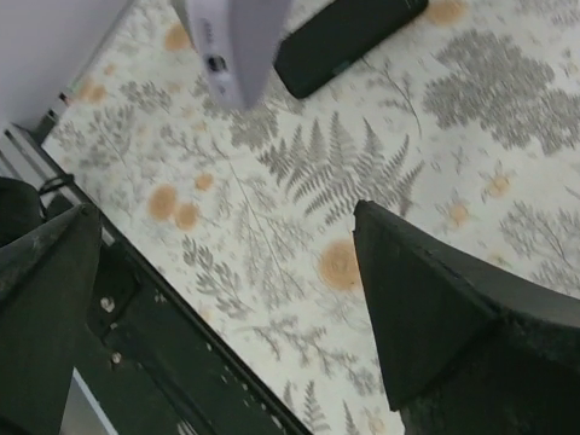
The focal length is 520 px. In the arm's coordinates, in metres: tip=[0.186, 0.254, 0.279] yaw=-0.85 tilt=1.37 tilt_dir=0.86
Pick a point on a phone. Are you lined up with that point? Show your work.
Phone: at (384, 0)
Going straight down, the gripper lands at: (456, 325)
Gap right in the image: about -0.008 m
Gap up in the image: about 0.285 m
Image right, in the arm's axes = (cos(yaw), sin(yaw)) = (cos(-0.85), sin(-0.85)) = (0.660, -0.751)
Image up, in the arm's axes = (-sin(yaw), cos(yaw)) = (0.751, 0.660)
Move = gap right * image right + gap up * image up = -0.008 * (0.660, -0.751) + 0.285 * (0.751, 0.660) = (0.209, 0.194) m
Goal = tip + move = (0.186, 0.254) + (0.209, 0.194) = (0.395, 0.448) m
Length of the move = sqrt(0.209^2 + 0.194^2) = 0.285 m
Lined up (within 0.02 m)? 0.285 >= 0.02, so no
